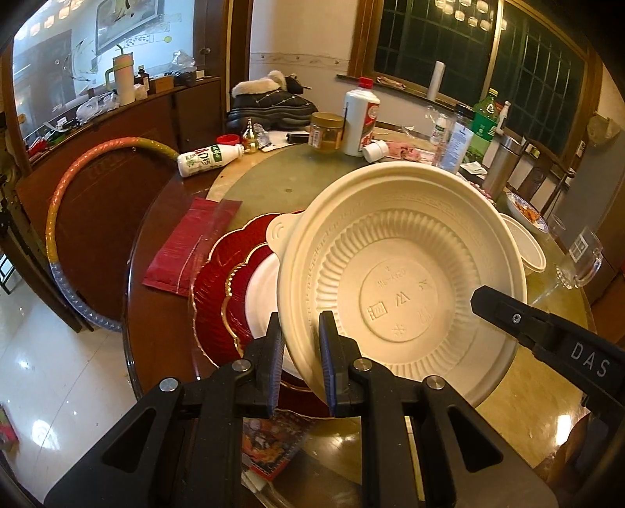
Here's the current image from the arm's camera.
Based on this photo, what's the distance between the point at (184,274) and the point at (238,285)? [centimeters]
10.9 cm
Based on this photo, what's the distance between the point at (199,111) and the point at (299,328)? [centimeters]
148.8 cm
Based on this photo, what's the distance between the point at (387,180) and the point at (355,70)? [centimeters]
167.9 cm
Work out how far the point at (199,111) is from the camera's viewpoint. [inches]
45.0 in
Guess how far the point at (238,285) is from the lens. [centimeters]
21.0 cm
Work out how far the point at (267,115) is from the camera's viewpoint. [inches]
22.0 in
